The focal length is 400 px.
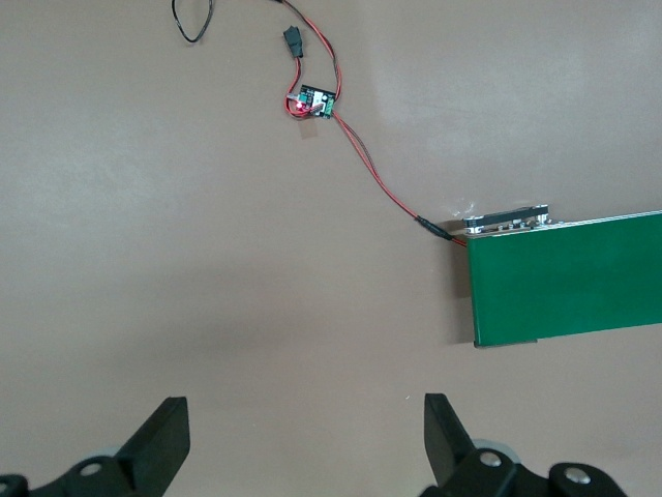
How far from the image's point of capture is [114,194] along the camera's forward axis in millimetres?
586

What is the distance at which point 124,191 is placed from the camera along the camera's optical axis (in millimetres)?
585

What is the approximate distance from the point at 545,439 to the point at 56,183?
85.1cm

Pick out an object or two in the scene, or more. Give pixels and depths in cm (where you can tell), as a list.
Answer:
- small circuit board (313, 103): 54.8 cm
- red wire (395, 199)

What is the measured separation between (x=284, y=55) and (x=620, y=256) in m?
0.518

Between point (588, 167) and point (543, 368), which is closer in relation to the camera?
point (588, 167)

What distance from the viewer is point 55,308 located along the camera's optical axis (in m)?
0.618

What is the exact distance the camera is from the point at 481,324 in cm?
53.7

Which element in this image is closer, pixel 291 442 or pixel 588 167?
pixel 588 167

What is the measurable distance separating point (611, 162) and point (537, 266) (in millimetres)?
199

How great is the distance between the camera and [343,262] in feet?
1.957

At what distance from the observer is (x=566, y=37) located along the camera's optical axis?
0.537m

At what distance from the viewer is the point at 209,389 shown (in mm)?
636

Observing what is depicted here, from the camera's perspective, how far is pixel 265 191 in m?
0.581

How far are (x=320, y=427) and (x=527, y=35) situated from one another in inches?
25.54

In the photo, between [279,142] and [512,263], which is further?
[279,142]

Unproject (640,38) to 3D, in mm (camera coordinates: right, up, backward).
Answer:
(411, 287, -535)

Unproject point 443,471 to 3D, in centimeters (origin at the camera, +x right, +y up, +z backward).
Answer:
(3.4, -6.9, -12.5)
